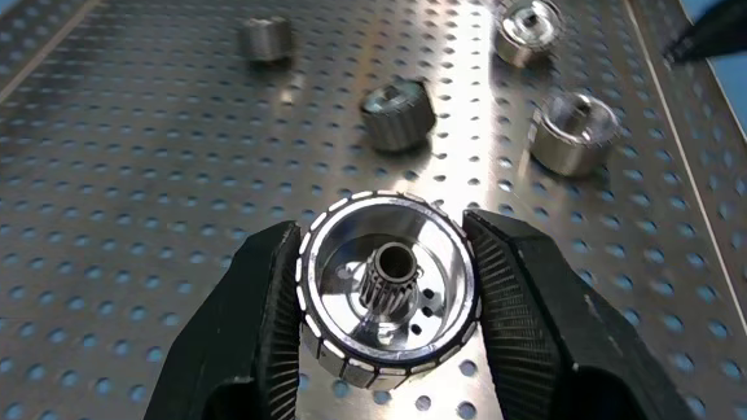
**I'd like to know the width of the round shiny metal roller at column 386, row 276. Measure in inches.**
1.3

